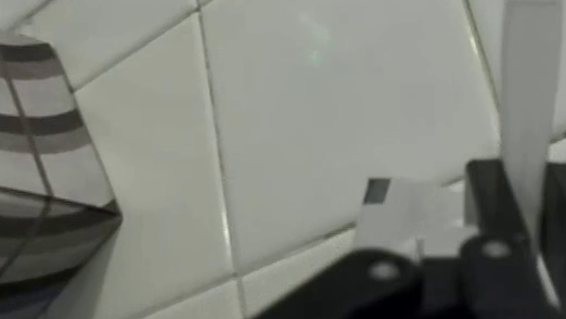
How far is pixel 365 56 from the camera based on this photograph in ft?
0.89

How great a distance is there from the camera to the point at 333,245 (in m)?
0.26

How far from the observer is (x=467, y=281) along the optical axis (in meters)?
0.12

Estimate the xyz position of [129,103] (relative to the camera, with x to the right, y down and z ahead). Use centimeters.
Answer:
(-6.5, -2.4, 35.2)

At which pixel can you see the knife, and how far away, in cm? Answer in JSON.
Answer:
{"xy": [531, 41], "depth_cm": 15.9}

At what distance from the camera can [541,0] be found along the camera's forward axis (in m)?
0.15

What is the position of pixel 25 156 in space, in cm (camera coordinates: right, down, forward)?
(-9.8, -0.2, 32.3)

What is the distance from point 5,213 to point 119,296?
5.5 centimetres

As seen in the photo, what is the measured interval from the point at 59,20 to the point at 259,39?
13.9 centimetres

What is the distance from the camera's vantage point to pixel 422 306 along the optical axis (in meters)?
0.12

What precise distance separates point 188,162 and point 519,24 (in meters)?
0.18

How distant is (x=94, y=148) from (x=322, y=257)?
0.14 metres

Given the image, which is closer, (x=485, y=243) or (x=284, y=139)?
(x=485, y=243)

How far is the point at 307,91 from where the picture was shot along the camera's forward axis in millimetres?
285

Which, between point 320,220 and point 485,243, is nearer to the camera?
point 485,243

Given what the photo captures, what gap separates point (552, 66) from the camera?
16.0cm

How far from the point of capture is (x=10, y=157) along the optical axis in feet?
1.04

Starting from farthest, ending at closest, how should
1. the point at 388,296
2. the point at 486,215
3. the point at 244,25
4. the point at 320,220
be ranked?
the point at 244,25
the point at 320,220
the point at 486,215
the point at 388,296
